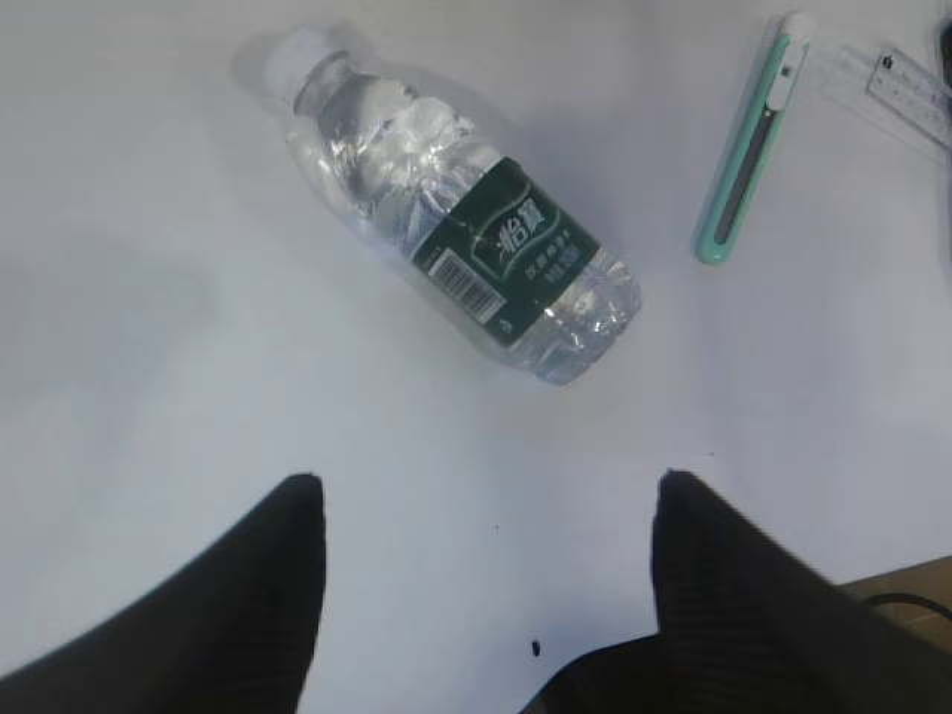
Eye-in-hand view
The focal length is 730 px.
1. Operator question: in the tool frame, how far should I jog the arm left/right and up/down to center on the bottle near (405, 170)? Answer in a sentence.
Aligning the claw with the bottle near (405, 170) in the gripper frame takes 1.2 inches to the left and 1.1 inches up.
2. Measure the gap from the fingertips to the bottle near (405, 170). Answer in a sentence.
The Euclidean distance from the gripper fingertips to the bottle near (405, 170) is 7.7 inches.
